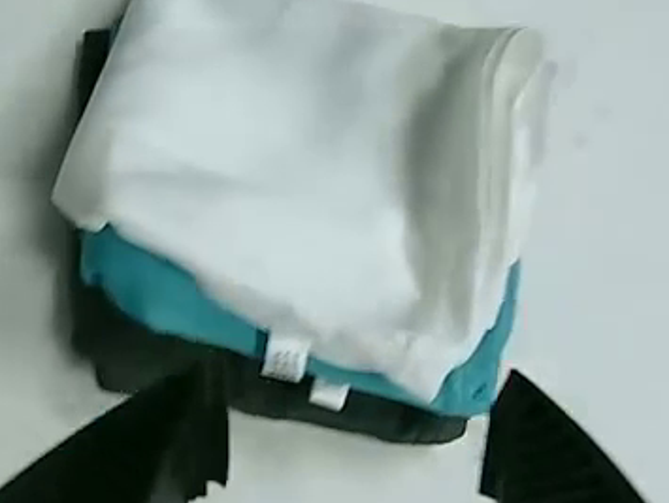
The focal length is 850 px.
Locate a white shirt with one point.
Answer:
(313, 176)

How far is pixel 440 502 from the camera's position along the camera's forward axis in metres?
0.347

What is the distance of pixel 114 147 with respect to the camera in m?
0.271

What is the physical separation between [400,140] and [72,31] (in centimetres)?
14.2

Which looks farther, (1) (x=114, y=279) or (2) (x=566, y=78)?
(2) (x=566, y=78)

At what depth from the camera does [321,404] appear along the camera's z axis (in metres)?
0.321

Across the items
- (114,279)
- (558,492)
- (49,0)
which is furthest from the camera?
(49,0)

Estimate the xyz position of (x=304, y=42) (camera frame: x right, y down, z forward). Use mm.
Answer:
(-12, -80, 329)

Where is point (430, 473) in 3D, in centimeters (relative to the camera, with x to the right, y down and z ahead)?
(3.9, 9.1, 34.8)

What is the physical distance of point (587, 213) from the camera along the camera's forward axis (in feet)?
1.304

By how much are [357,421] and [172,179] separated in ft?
0.396

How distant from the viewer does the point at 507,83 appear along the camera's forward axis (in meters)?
0.322

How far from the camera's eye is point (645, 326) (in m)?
0.394

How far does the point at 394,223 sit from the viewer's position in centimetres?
30.3

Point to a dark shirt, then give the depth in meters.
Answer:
(147,353), 0.297 meters

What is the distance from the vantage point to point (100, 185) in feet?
0.864

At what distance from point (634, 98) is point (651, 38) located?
35 mm

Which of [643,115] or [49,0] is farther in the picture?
[643,115]

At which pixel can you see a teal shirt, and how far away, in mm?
[164,298], 279 mm
